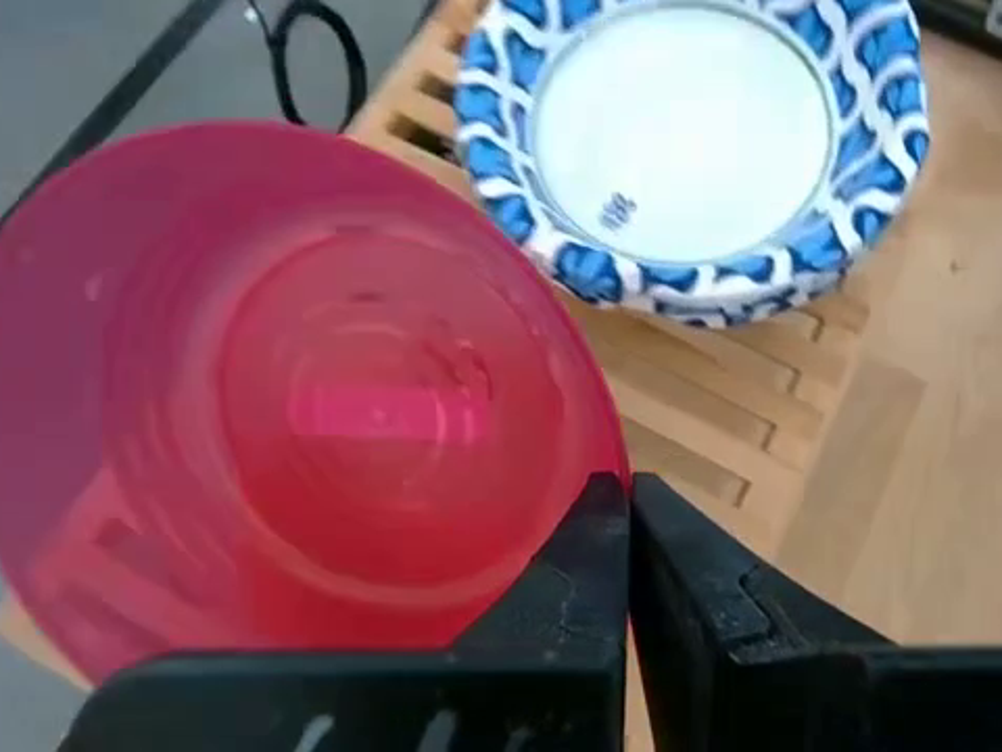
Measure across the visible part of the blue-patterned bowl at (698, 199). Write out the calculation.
Physical size ≈ 16.7 cm
Edge pixels: (464, 163), (919, 163)
Apparent size = 919 − 464 = 455 px
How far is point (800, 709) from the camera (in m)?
0.05
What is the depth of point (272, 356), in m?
0.14
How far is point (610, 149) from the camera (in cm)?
29.0
